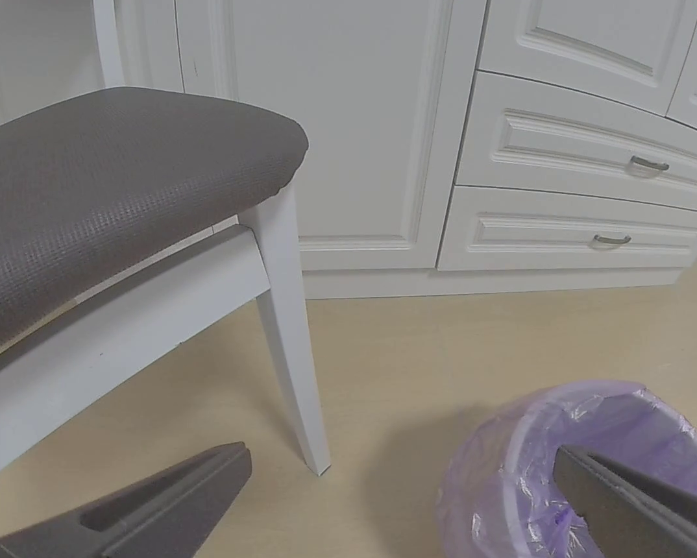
Query: Does the camera see the point at (581, 306) from a shorter distance than the point at (634, 376)? Reply YES or NO.
Result: NO
Query: What's the camera's distance to the point at (368, 164)? Answer in inches. Leave out the unit.
Result: 19.5
Query: Does the camera see the point at (113, 290) at a greater distance than the point at (287, 338)? Reply YES or NO.
Result: NO
Query: Judging from the image, how far is the point at (287, 338) from the point at (608, 420)? Answer in inches. Leave out the unit.
Result: 12.4
Query: So how far away from us is the point at (193, 351) in this picture? Answer in inches. Leave out the unit.
Result: 23.3
Query: Depth of the point at (608, 420) from the viewer? Answer in inches. Leave out the unit.
Result: 10.1
